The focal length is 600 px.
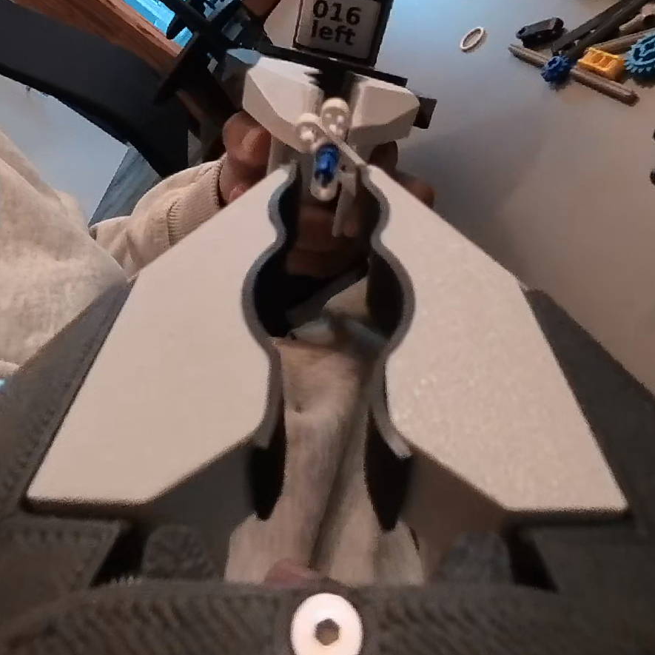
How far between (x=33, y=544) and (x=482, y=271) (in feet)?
0.233

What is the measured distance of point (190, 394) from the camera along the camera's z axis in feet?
0.259

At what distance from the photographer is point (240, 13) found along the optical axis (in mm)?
918

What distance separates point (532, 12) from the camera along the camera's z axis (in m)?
0.294

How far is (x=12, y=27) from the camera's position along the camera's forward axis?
3.670 feet

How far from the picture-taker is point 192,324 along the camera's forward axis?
3.46 inches

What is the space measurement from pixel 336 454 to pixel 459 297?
0.470ft

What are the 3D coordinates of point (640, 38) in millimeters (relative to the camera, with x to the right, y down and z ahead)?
(128, -119, 224)

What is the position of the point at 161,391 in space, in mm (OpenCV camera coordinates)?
(-21, 7, 79)

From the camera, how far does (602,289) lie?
0.199m

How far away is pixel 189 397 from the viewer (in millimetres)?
78

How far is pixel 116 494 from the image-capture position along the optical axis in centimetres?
6.9

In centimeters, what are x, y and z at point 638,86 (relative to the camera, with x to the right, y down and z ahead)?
(12.3, -9.6, 22.1)

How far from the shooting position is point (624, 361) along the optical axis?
0.184 metres
